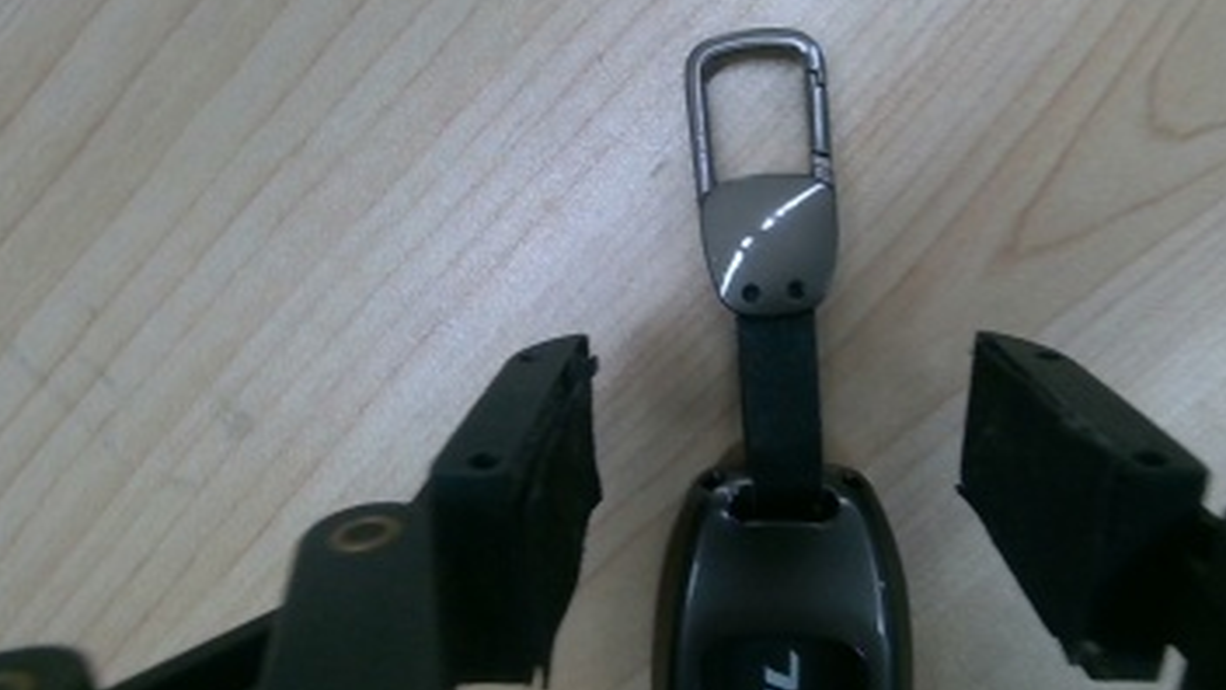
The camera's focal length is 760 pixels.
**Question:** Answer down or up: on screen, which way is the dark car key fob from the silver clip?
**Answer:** Down.

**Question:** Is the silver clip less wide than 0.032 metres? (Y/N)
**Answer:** Y.

